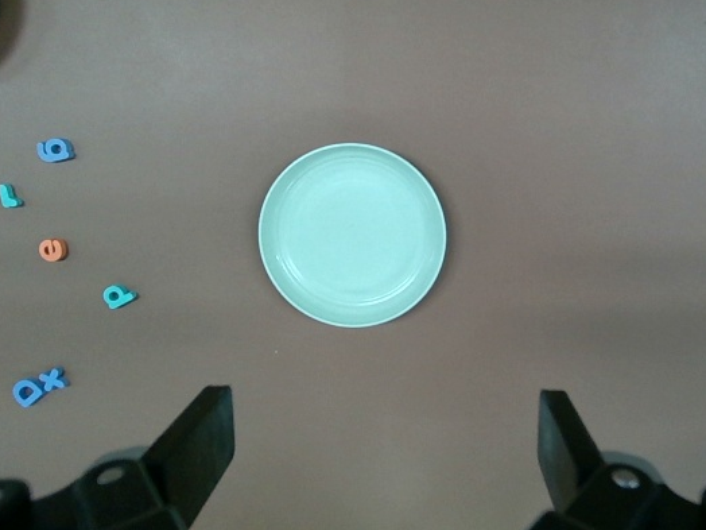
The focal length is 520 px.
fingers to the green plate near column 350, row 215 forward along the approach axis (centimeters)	40.9
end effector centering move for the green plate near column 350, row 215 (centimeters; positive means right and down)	-6.6, -0.8
